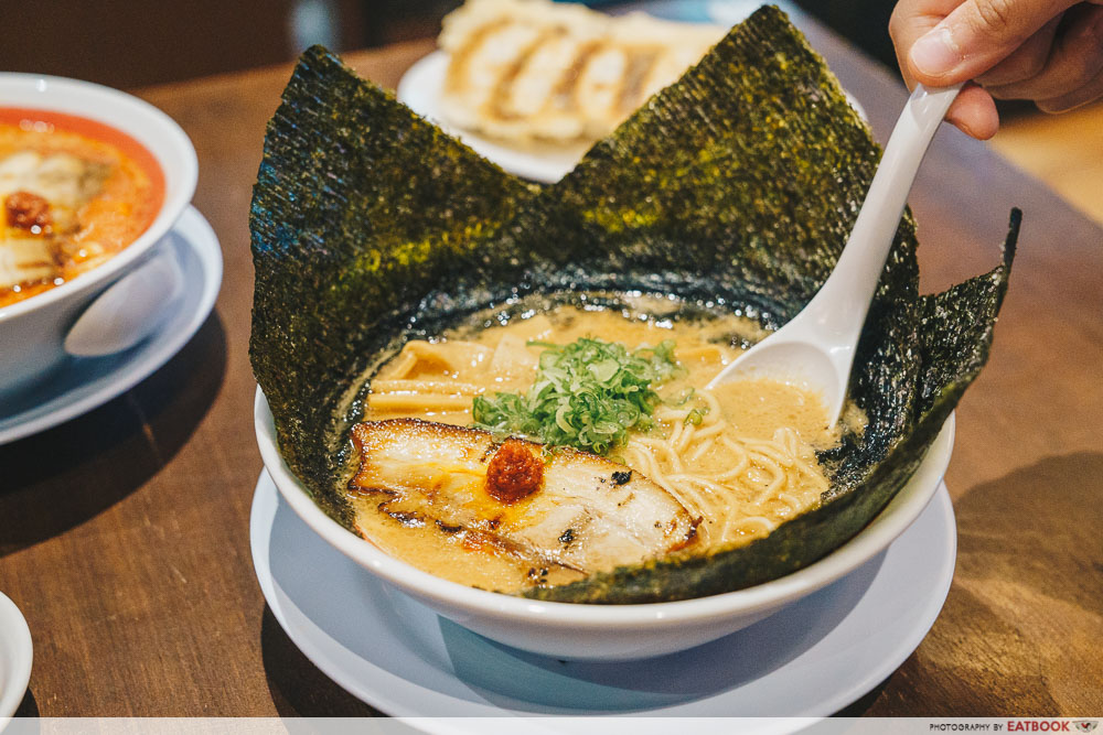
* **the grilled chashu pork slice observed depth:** 39.7 cm
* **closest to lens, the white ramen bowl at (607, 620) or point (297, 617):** The white ramen bowl at (607, 620)
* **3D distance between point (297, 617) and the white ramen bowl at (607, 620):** 10.2 cm
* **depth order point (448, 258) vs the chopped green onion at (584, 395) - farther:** Point (448, 258)
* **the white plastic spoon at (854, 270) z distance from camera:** 43.4 cm
